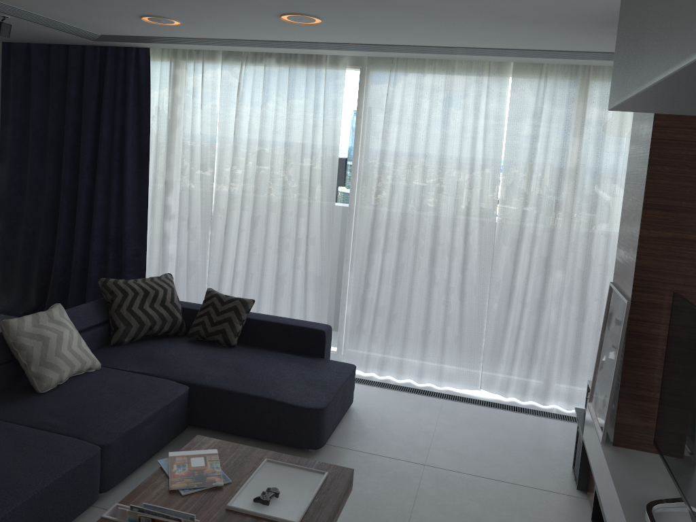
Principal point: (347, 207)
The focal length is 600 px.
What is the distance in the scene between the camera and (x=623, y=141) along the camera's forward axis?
4323 millimetres

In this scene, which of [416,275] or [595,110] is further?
[416,275]

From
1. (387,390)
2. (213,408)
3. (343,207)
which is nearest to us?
(213,408)

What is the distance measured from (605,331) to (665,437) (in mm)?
733

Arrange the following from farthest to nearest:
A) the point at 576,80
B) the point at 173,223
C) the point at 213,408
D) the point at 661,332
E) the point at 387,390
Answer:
the point at 173,223 > the point at 387,390 > the point at 576,80 > the point at 213,408 > the point at 661,332

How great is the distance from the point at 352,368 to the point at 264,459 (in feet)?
4.86

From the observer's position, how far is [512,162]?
14.8 feet

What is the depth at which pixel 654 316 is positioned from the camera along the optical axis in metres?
2.77

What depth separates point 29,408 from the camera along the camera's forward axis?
3.16 meters

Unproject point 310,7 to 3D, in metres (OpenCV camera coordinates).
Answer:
(-0.20, -1.09, 3.27)

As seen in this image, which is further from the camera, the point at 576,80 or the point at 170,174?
the point at 170,174

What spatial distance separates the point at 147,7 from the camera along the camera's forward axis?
3607 millimetres

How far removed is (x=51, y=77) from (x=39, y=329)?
2.89 m

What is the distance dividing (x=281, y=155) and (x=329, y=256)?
3.10ft

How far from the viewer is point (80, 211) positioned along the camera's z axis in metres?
5.44

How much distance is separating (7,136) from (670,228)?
18.2ft

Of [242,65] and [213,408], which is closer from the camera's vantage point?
[213,408]

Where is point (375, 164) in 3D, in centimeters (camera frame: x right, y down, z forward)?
(22, -35, 483)

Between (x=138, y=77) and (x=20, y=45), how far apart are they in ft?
4.08

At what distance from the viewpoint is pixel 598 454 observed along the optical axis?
288 cm

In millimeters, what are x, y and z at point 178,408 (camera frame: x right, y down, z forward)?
(-994, 1177, 3520)

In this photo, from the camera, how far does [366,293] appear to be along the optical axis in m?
4.83

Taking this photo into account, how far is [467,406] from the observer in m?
4.44
